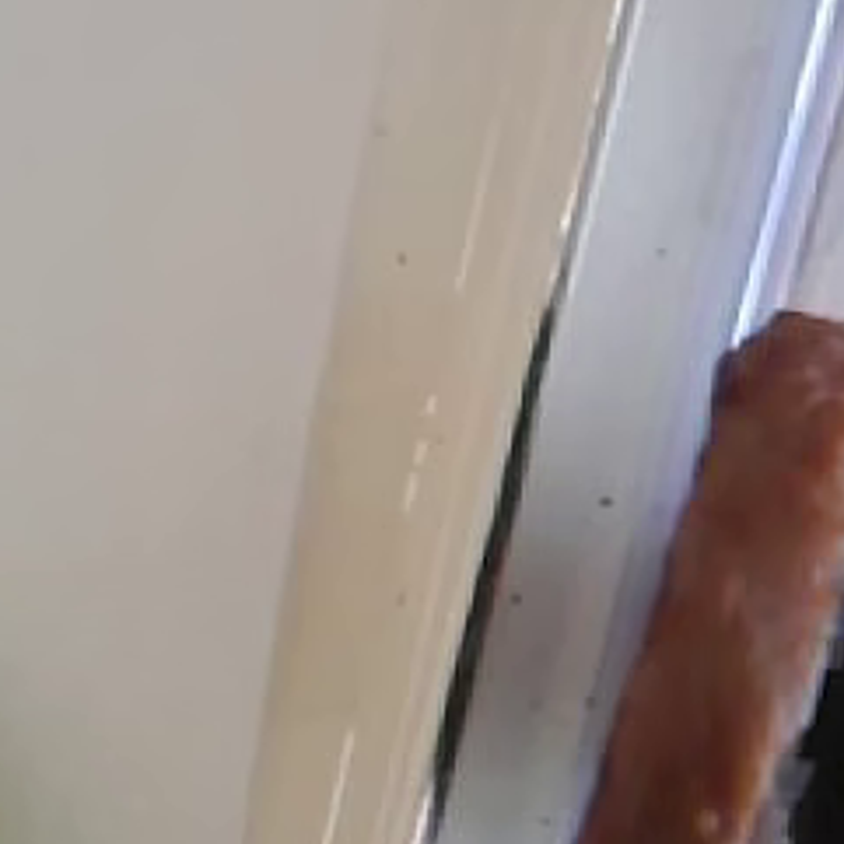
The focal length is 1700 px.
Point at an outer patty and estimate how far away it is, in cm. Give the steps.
Pixel: (681, 828)
Edges: (613, 729), (774, 776)
Size in the image = sqrt((774 - 613)^2 + (776 - 729)^2) = 168 px
Actual size ≈ 1.3 cm
Depth = focal length * actual size / size in the image = 1700 * 1.3 / 168 = 13.2 cm
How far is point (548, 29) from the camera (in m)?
0.210
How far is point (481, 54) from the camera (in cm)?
21.0
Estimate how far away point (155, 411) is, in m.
0.216
